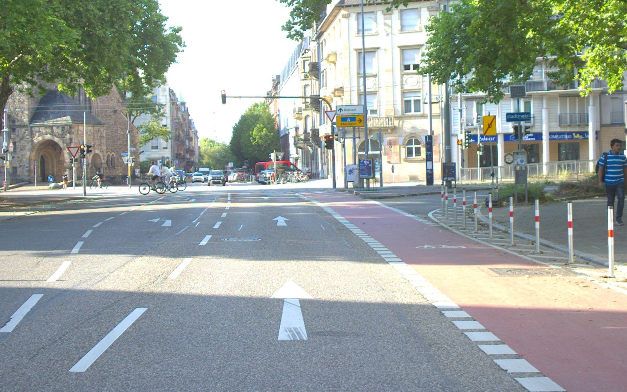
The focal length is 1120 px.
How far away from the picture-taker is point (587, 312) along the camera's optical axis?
37.2 ft

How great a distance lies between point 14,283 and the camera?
14154 millimetres

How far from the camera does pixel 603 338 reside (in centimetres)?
969

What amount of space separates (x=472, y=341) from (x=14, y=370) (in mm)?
3825

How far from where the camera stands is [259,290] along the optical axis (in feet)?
43.6

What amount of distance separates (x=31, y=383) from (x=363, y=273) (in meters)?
8.06

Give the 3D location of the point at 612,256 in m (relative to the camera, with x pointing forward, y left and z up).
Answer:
(17.41, -4.68, -1.00)

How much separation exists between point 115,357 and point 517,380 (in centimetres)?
307

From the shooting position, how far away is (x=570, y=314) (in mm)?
11166

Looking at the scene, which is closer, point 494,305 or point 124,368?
point 124,368

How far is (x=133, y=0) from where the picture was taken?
51.7m

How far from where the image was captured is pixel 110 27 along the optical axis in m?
51.7

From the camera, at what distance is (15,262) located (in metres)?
17.1

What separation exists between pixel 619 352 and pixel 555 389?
1656 millimetres

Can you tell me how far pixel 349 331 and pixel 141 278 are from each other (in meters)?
5.10

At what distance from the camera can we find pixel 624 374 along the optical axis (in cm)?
806

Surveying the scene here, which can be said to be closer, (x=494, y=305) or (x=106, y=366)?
(x=106, y=366)

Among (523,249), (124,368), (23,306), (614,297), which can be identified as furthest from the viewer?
(523,249)

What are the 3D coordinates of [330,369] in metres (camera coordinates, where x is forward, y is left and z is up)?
(8.18, -0.14, -1.29)

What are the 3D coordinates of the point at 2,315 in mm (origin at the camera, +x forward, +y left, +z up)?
(11062, 3051, -1208)

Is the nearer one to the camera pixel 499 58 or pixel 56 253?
pixel 56 253

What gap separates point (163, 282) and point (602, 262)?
6943mm

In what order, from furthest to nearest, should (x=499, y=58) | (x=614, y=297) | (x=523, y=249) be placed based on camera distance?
(x=499, y=58), (x=523, y=249), (x=614, y=297)
